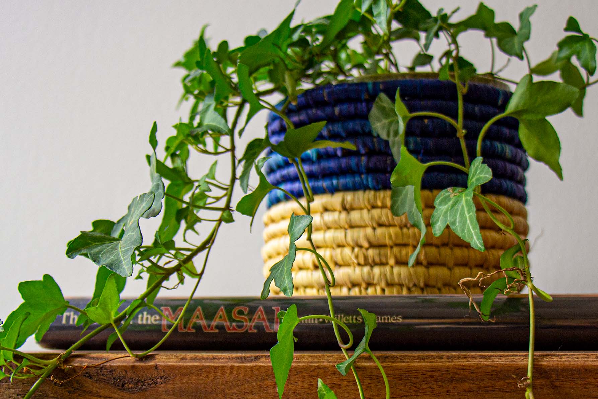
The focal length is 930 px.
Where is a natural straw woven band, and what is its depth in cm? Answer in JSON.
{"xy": [383, 246], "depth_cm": 54.5}
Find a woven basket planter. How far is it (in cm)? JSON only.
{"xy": [367, 189], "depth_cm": 55.0}
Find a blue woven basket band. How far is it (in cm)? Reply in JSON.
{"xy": [415, 148], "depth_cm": 54.4}
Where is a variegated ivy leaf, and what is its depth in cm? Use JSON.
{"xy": [120, 231], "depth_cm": 47.7}
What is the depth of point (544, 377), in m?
0.43
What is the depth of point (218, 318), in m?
0.50
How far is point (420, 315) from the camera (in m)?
0.48
